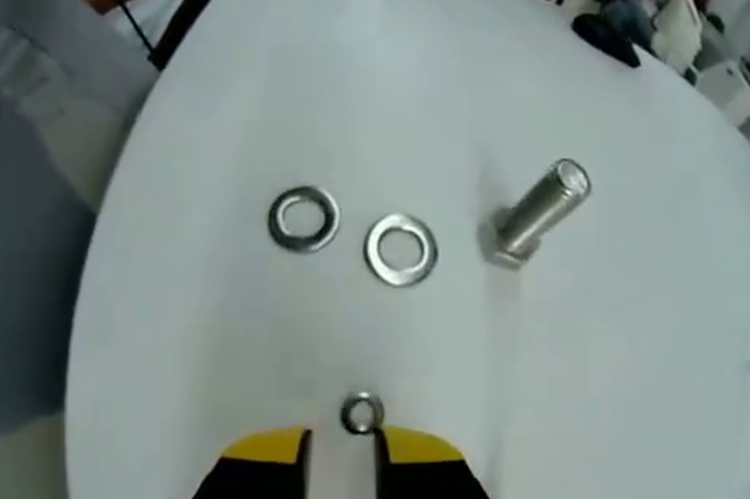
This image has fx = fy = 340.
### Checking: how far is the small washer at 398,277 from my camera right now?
approx. 153 mm

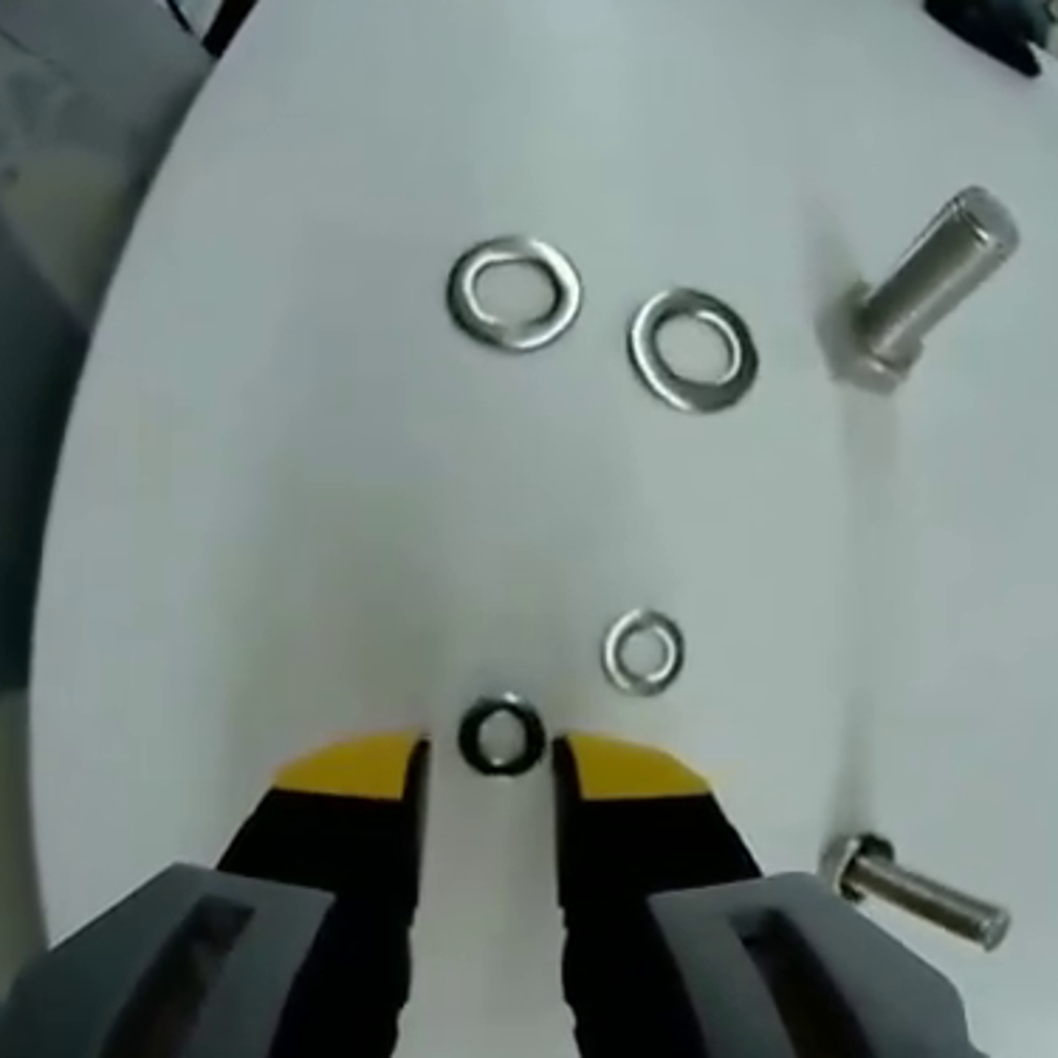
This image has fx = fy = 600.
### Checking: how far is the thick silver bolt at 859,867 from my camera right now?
approx. 98 mm

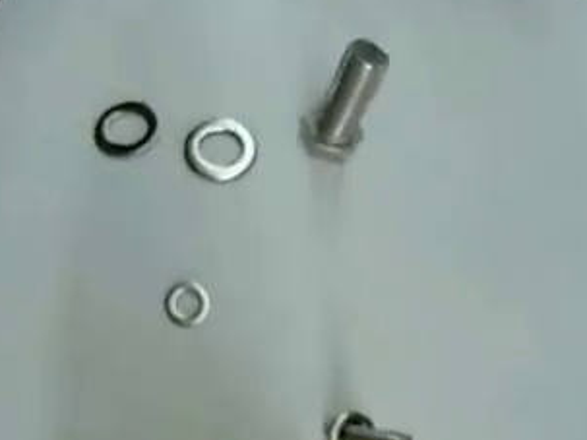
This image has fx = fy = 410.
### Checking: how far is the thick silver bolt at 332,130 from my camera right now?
approx. 185 mm

